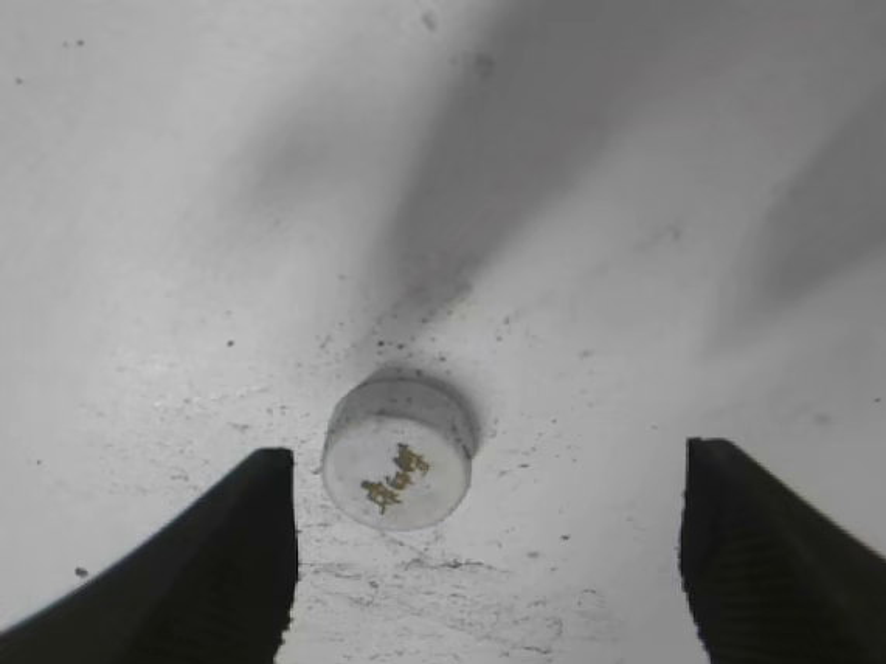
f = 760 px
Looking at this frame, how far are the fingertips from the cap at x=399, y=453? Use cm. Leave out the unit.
2.7

